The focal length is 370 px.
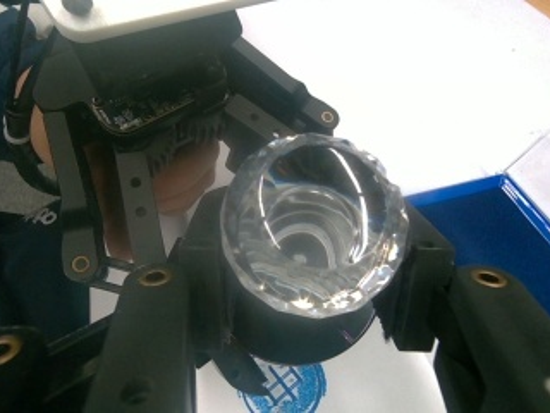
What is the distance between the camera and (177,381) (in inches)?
2.01

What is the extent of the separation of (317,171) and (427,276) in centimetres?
3.4

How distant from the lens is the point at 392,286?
86 millimetres

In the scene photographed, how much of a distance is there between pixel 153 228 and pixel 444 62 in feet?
1.151

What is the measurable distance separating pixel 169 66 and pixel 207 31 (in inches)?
0.69

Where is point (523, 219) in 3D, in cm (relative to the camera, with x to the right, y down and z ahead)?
(15.5, 0.8, 23.4)

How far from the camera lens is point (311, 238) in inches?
3.41

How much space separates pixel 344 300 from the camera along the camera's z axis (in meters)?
0.078

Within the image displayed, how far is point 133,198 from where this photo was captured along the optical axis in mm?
121

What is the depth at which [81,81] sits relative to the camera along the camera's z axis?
12.3 centimetres

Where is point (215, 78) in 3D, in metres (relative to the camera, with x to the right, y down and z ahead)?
(-0.021, -0.046, 0.133)

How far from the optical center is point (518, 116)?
1.048ft

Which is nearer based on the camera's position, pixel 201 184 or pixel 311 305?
pixel 311 305

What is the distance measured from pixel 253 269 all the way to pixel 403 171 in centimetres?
22.3

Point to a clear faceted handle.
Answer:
(313, 229)

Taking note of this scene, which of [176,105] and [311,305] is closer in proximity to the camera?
[311,305]

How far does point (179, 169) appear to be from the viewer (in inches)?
6.66

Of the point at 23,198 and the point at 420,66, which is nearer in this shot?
the point at 420,66
